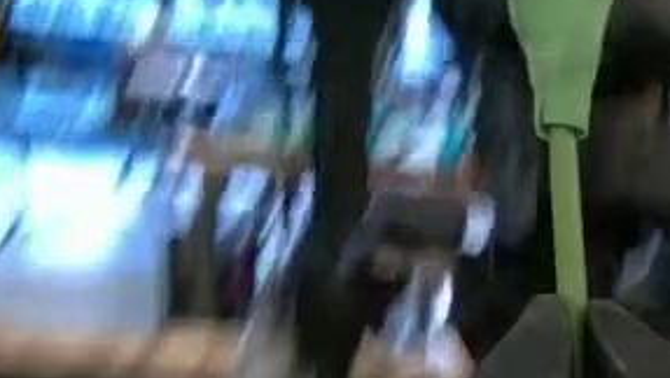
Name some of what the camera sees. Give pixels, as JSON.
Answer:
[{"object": "flower", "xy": [563, 225]}]

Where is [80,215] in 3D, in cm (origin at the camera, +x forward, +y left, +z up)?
(434.0, 128.8, -14.6)

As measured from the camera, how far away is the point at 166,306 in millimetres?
2675

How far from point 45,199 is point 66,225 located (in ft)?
1.338

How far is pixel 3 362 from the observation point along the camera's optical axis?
2.478 feet

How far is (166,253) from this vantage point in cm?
268.9

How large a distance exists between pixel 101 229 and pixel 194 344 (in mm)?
3406

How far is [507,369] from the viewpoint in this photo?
79mm

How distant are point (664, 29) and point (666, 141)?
1.78 inches

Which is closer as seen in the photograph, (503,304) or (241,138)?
(503,304)

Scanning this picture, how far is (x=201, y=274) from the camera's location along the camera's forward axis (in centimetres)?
201.7

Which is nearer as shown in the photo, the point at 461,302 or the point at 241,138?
the point at 461,302

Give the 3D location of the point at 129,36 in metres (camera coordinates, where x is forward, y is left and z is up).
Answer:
(4.466, 1.073, 0.826)

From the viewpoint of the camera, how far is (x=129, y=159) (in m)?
4.512

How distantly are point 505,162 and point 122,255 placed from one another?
3.609m

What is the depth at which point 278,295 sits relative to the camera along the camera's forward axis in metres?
0.650

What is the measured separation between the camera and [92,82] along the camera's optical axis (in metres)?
4.513
